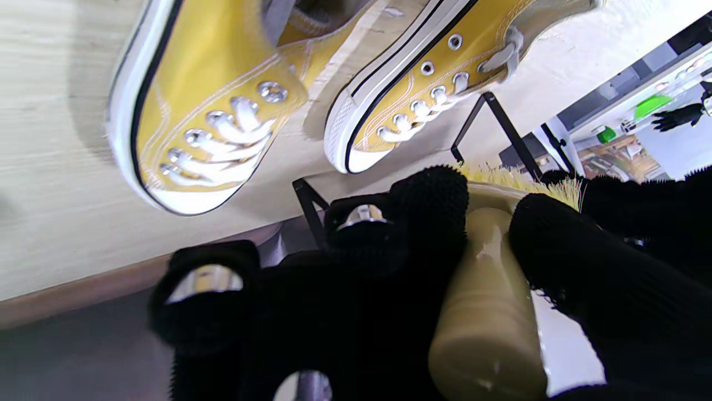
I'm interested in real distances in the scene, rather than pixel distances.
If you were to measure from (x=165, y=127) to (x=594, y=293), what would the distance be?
167mm

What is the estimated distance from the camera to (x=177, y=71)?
0.117 metres

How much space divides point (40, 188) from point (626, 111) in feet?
6.898

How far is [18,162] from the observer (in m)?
0.169

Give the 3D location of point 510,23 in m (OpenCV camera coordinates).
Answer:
(0.085, -0.101, 0.175)

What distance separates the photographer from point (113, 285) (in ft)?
1.305

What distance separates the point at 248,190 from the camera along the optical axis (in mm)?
340

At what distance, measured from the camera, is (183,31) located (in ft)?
0.349

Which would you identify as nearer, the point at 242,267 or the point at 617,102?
the point at 242,267

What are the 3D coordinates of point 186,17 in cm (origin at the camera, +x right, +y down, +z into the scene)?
(-6.1, -6.2, 10.3)

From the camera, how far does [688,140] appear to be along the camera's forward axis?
206.0 cm

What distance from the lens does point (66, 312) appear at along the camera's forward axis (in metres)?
0.370

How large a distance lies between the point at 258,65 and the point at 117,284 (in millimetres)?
442

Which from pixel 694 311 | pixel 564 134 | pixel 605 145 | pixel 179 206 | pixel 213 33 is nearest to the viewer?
pixel 694 311

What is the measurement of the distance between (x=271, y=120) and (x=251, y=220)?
1.054 ft

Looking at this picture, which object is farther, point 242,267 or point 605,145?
point 605,145

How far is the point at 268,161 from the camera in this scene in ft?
0.989

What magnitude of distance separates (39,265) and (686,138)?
314.8 centimetres

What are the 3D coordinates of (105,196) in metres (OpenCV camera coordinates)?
(-0.201, -0.001, 0.235)

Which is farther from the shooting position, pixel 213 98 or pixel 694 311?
pixel 213 98

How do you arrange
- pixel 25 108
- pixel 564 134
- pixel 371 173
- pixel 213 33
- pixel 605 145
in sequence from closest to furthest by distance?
pixel 213 33, pixel 25 108, pixel 371 173, pixel 564 134, pixel 605 145

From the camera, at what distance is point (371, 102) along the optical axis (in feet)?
0.757

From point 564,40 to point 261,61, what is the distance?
0.415m
